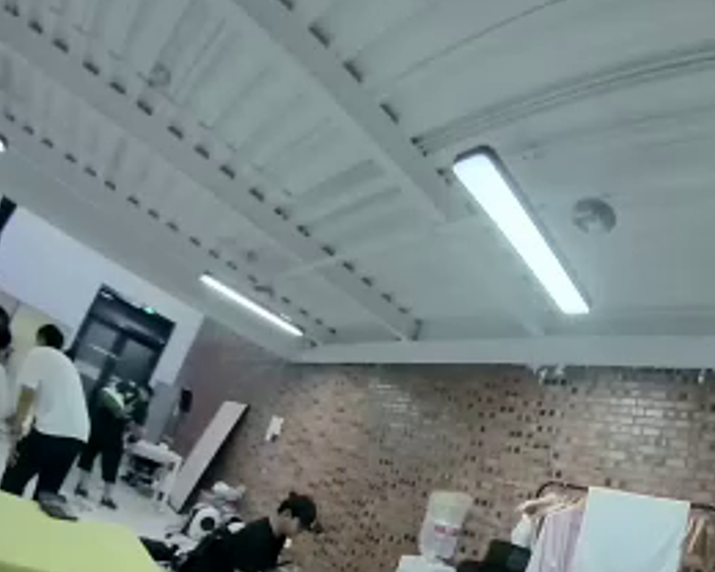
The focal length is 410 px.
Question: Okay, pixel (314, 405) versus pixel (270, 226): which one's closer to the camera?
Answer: Looks like pixel (270, 226).

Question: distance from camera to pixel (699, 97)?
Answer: Its depth is about 133 centimeters.

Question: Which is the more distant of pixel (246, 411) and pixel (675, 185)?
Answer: Pixel (246, 411) sits farther back.

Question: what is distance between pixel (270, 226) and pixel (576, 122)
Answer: I get 238 centimeters.

